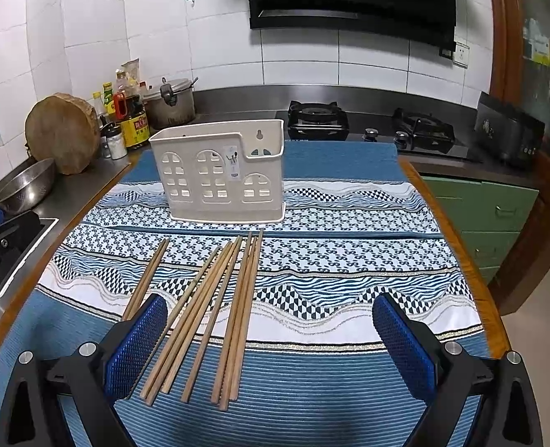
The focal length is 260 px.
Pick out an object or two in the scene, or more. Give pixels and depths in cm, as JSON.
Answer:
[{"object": "chopsticks", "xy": [196, 314], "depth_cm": 26.5}, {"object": "holder", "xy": [222, 174], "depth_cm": 34.1}]

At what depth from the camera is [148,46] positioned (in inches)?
34.44

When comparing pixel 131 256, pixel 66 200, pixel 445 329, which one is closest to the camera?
pixel 445 329

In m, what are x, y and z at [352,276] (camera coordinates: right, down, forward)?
(0.097, 0.066, 0.303)

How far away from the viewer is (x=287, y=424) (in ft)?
0.56

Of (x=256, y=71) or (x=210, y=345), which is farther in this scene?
(x=256, y=71)

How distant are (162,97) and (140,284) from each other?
0.75 meters

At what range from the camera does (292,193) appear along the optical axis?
1.497 ft

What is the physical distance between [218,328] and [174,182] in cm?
22.6

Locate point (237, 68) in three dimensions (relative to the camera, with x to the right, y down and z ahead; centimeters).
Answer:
(-15.9, -68.1, 96.1)

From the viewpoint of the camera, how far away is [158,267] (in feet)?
1.07

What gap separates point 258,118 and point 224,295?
846 mm

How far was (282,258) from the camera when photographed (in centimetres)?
33.3

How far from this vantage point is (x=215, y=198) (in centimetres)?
36.7

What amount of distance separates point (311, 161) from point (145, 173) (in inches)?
15.92

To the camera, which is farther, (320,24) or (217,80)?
(217,80)

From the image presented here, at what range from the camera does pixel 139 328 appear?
0.264 ft

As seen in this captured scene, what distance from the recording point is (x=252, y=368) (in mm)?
219
